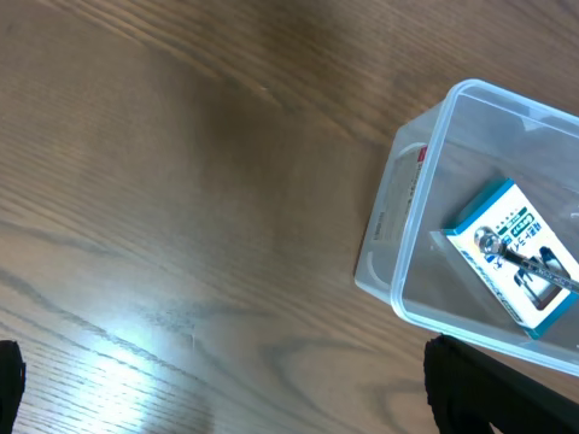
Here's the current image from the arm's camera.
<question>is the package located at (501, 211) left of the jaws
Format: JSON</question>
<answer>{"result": false}</answer>
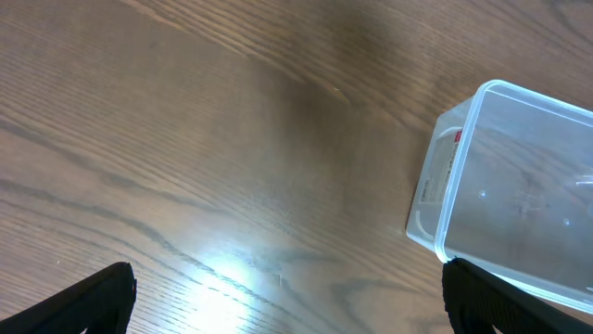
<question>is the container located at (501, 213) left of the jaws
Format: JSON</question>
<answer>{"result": false}</answer>
